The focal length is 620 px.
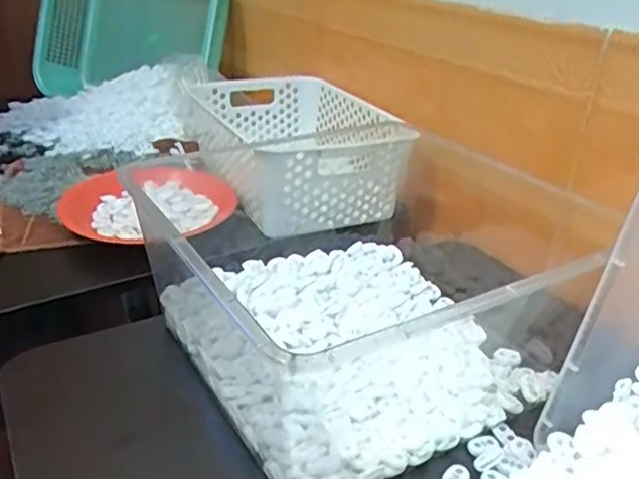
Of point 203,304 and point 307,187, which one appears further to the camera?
point 307,187

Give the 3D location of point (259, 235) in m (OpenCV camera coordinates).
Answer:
(-0.067, -0.004, 0.690)

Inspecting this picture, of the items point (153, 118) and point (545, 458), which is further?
point (153, 118)

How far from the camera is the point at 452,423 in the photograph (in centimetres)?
44.4

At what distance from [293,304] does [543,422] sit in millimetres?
227

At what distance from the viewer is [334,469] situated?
395 mm

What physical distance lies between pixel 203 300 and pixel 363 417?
17.9cm

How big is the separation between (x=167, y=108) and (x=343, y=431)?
0.782 meters

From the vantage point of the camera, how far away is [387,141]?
692mm

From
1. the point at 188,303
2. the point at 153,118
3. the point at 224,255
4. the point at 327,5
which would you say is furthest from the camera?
the point at 153,118

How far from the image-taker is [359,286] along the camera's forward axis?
1.940ft

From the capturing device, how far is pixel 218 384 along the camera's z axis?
0.455 meters

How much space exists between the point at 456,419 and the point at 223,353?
0.183 metres

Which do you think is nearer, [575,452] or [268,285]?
[575,452]

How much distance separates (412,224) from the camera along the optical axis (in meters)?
0.824

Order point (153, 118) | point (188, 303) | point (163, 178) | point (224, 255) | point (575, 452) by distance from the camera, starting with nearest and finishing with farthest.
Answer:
point (575, 452) → point (188, 303) → point (224, 255) → point (163, 178) → point (153, 118)

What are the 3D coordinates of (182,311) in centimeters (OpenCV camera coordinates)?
(-11.4, 6.0, 51.7)

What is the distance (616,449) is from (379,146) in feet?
1.298

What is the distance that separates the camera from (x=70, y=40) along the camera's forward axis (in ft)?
4.743

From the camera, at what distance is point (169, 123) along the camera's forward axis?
1.056m

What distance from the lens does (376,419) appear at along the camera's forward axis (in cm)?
44.4

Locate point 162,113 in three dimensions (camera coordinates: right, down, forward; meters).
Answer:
(-0.268, -0.216, 1.060)

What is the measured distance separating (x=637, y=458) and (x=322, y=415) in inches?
7.94
